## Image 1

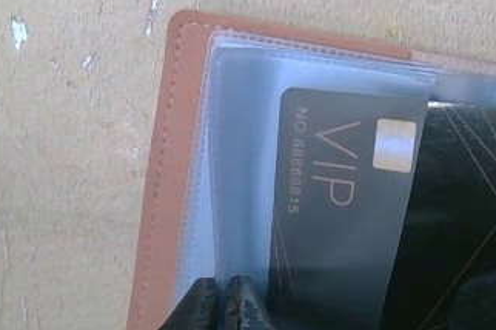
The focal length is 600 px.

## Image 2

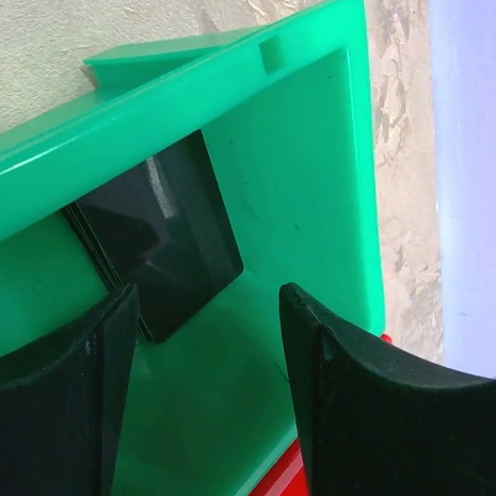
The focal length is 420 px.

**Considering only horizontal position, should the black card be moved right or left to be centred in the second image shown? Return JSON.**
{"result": "right"}

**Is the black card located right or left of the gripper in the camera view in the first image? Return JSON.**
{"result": "right"}

